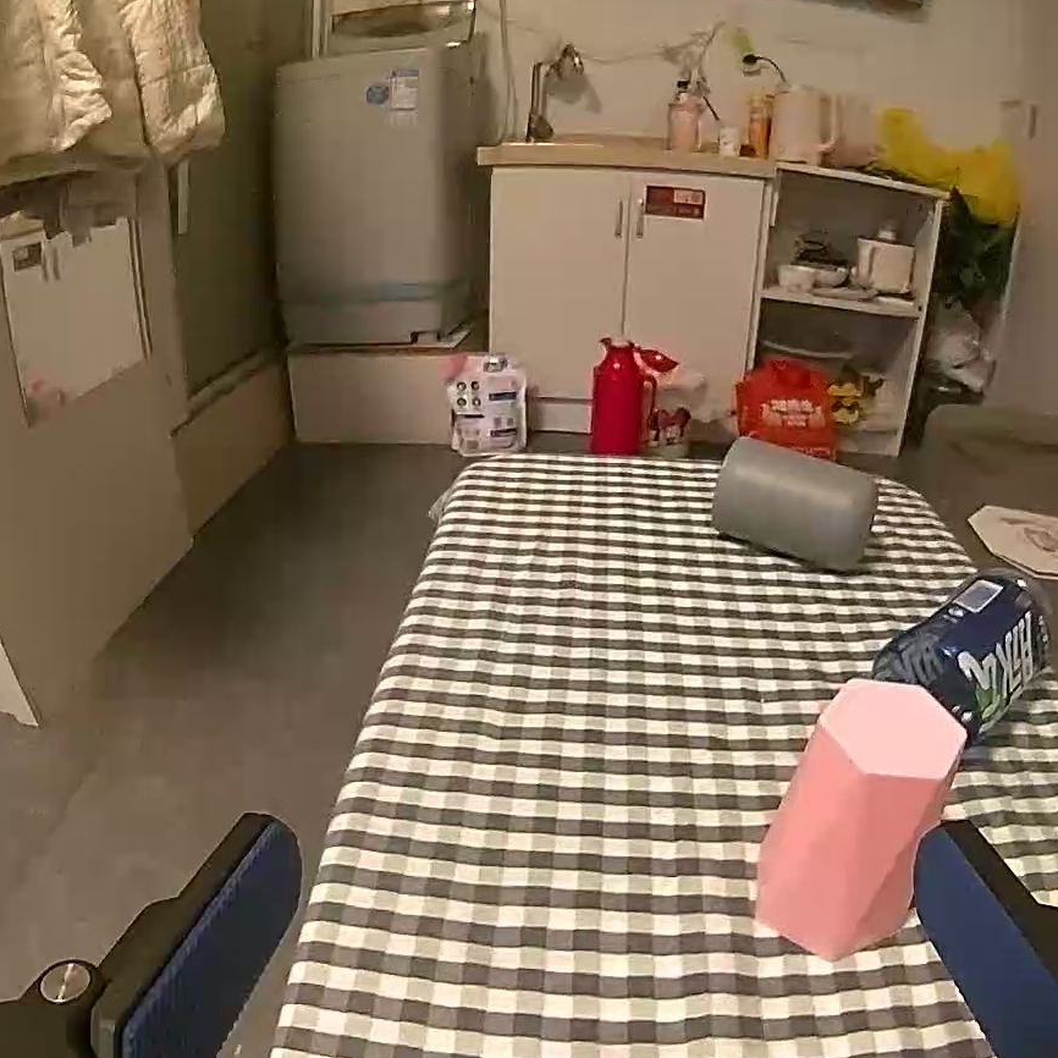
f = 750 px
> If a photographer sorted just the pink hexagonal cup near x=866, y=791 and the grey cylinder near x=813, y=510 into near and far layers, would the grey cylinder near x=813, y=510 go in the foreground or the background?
the background
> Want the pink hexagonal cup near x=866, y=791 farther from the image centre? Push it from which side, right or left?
left
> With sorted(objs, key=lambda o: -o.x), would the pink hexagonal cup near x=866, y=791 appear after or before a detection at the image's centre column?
before
